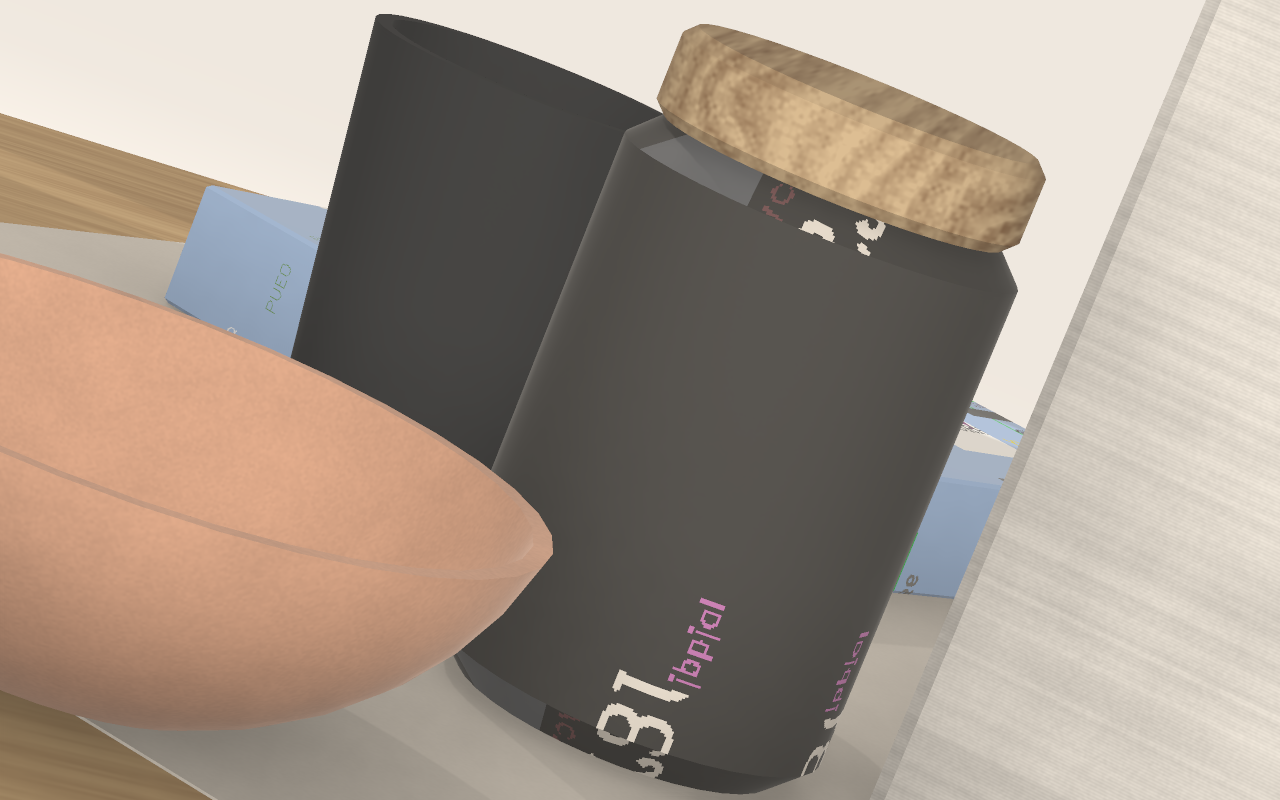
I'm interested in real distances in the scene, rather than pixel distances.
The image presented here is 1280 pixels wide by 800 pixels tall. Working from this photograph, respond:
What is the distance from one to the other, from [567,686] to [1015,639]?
0.257ft

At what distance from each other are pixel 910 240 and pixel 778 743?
0.082 metres

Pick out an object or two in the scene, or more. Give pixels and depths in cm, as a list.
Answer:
- cup (455, 224): 69.5 cm

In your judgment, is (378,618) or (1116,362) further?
(1116,362)

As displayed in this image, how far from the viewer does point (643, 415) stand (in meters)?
0.608

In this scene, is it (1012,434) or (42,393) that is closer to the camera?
(42,393)

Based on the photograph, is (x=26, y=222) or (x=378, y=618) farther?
(x=26, y=222)

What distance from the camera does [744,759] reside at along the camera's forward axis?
0.620 metres

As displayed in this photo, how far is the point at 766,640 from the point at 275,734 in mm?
86

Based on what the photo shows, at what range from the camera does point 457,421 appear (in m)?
0.706

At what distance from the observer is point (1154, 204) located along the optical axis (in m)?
0.634

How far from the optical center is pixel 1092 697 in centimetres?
64.0

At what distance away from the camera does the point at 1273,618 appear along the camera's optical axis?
0.629 metres

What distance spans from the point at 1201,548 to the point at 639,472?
0.306 ft

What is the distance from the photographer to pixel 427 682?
0.624 m

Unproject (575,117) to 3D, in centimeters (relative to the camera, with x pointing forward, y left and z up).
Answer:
(68.9, 1.1, 4.9)

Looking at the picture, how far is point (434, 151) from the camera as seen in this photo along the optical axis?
0.694 meters

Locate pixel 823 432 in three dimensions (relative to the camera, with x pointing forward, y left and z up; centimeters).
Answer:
(60.6, -2.8, -0.5)
